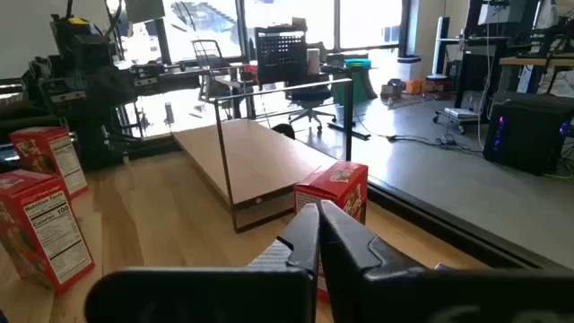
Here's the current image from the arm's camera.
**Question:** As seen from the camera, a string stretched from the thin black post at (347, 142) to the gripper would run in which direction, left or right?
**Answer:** Left

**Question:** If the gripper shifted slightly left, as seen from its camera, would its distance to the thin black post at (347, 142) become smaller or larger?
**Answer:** Larger

